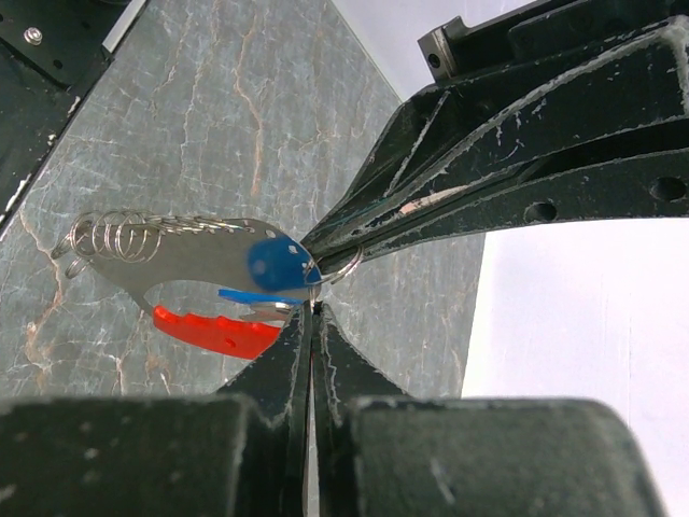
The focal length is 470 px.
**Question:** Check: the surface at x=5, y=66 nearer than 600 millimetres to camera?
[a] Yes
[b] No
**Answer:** [a]

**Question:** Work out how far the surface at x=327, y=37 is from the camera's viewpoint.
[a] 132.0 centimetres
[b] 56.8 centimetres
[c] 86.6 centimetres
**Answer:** [b]

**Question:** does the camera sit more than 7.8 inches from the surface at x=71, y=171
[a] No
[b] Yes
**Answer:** [b]

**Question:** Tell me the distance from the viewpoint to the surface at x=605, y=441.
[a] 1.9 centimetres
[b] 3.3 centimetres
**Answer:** [b]

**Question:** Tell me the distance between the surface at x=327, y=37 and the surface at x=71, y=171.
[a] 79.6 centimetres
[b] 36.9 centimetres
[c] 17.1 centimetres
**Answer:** [b]

